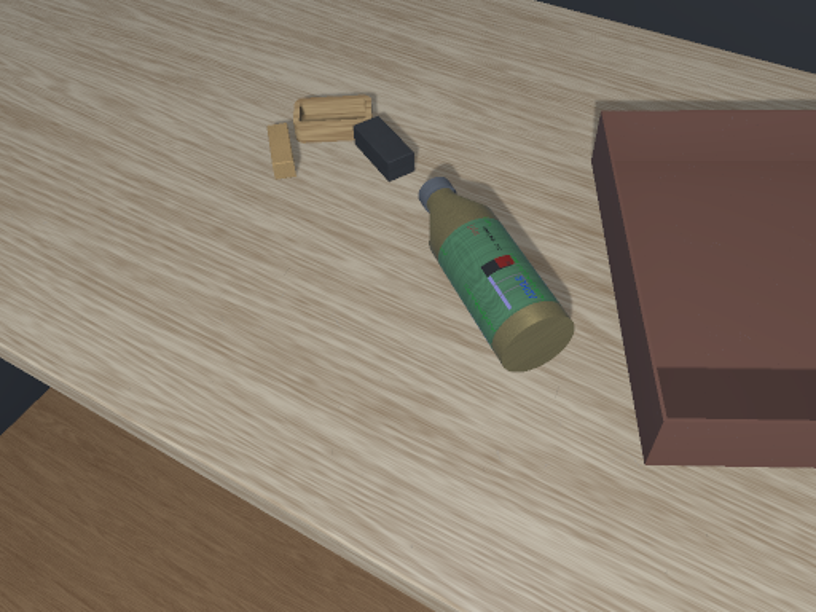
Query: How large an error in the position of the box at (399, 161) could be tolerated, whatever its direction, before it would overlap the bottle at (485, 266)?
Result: 0.057 m.
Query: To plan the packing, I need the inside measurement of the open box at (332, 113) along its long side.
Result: 0.064 m.
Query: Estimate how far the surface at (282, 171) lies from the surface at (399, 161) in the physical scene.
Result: 0.108 m.
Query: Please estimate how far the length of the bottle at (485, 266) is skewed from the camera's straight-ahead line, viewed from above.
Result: 21°.
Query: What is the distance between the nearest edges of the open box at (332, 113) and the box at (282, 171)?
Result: 0.006 m.
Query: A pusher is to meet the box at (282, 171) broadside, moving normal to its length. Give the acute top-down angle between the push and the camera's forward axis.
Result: 78°.
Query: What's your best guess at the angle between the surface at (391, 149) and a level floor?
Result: 0°.
